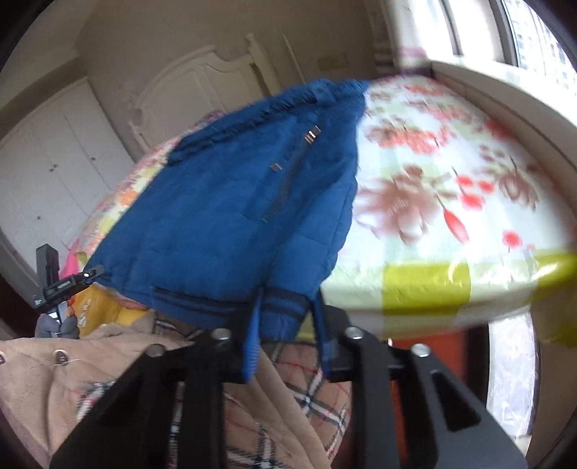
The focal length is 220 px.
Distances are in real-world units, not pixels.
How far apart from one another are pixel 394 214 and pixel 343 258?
0.053 metres

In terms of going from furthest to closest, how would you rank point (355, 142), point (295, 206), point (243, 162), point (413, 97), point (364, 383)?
point (413, 97)
point (243, 162)
point (355, 142)
point (295, 206)
point (364, 383)

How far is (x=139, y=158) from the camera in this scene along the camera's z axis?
1.960m

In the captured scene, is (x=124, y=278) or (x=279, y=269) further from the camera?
(x=124, y=278)

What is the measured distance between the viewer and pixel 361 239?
15.2 cm

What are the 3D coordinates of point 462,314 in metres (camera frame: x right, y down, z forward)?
(0.117, 0.051, 0.110)

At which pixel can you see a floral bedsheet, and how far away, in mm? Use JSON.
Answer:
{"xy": [451, 188], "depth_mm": 148}

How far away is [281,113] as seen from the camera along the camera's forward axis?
1.212 ft

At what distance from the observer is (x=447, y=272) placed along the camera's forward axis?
110 millimetres

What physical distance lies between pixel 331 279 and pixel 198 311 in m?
0.102

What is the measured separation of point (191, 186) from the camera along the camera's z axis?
0.300 m

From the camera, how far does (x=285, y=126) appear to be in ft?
1.057

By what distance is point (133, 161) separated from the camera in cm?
199.9

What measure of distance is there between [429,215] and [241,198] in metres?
0.169

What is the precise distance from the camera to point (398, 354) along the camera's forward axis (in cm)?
6.9

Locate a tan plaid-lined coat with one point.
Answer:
(289, 408)

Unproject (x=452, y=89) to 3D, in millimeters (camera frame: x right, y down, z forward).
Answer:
(355, -323, 302)

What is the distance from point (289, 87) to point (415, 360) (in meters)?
1.434

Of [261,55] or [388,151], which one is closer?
[388,151]
